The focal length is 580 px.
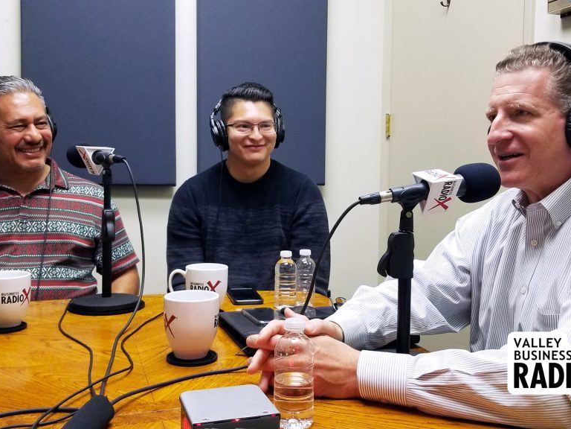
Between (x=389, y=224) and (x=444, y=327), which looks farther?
(x=389, y=224)

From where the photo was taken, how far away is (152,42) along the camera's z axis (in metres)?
2.76

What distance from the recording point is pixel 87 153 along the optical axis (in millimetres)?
1483

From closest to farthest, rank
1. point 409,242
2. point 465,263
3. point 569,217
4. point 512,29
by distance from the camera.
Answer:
point 409,242 < point 569,217 < point 465,263 < point 512,29

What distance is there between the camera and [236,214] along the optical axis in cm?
223

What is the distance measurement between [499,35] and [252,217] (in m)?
1.26

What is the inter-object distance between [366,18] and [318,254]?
1.59m

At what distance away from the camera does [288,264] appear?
2.02 metres

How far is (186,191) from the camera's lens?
224cm

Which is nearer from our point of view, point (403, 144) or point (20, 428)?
point (20, 428)

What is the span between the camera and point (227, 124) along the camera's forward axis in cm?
223

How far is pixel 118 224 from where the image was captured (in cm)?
215

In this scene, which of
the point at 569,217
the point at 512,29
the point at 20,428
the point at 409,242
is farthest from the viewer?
the point at 512,29

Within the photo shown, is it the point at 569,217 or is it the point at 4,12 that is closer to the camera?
the point at 569,217

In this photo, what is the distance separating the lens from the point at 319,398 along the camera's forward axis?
924mm

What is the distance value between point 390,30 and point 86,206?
1.90 m

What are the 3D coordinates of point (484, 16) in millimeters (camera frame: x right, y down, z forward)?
(842, -837, 2489)

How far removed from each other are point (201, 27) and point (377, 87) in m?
1.00

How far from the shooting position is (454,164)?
2660mm

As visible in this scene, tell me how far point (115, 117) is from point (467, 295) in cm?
195

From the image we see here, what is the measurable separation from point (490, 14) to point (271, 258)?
4.51 feet

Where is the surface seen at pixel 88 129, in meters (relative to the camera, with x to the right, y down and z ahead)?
(-0.92, -0.39, 2.70)

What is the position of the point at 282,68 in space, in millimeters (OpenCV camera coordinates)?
(-18, -742, 2983)
